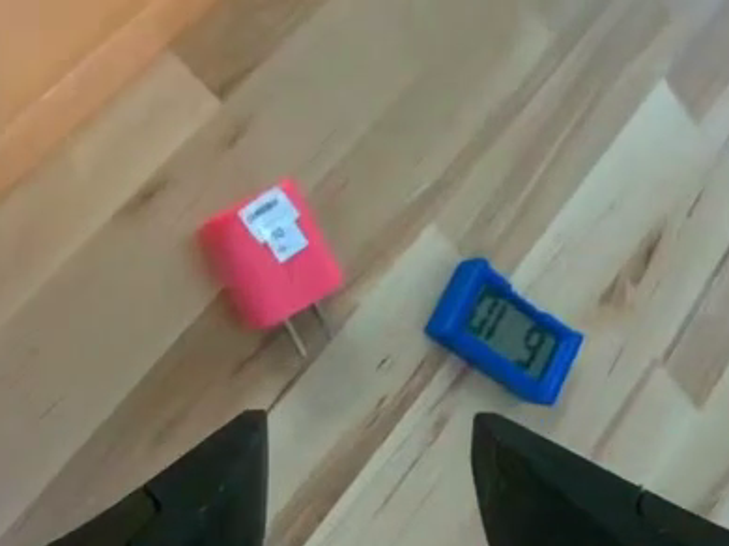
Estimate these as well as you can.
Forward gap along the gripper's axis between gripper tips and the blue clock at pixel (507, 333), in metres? about 0.138 metres
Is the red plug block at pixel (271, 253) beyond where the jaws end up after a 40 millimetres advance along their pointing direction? yes
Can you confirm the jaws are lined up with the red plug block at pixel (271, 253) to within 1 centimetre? no
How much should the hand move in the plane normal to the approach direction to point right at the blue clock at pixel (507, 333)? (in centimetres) right 6.9 centimetres and down 2.6 centimetres
